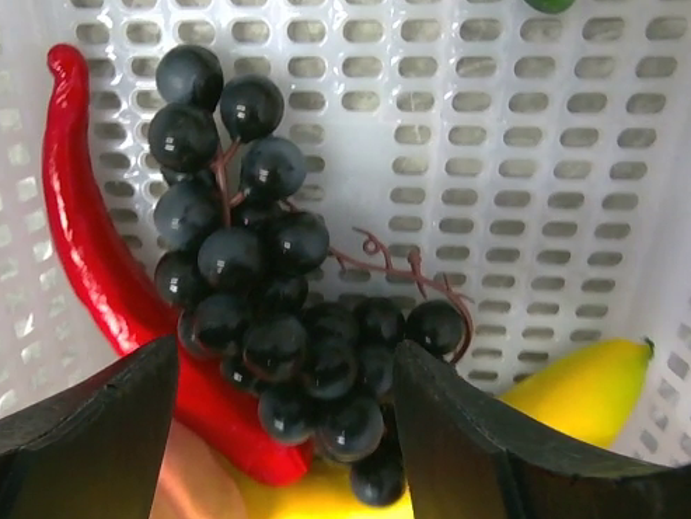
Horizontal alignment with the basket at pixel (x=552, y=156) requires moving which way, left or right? Right.
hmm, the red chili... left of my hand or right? Left.
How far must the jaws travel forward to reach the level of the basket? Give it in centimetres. 5 cm.
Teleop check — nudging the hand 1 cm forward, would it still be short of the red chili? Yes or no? Yes.
